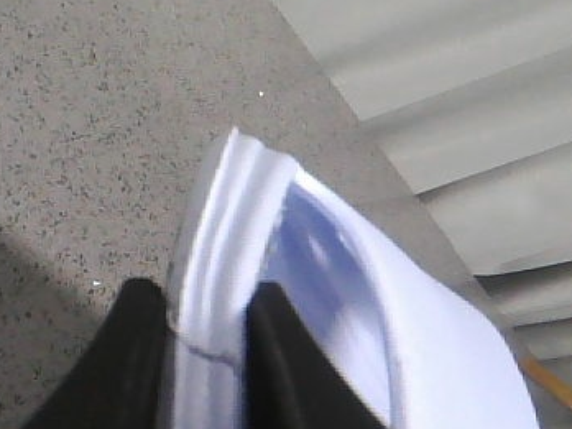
Point (43, 97) lies at roughly 0.34 m from the camera.
Comparing how far point (373, 331) and point (382, 119) are from the camera, the farther is point (382, 119).
From the look of it, point (296, 423) is 0.08 m from the camera.
Seen from the camera, point (286, 135) lies at a depth of 0.57 m.
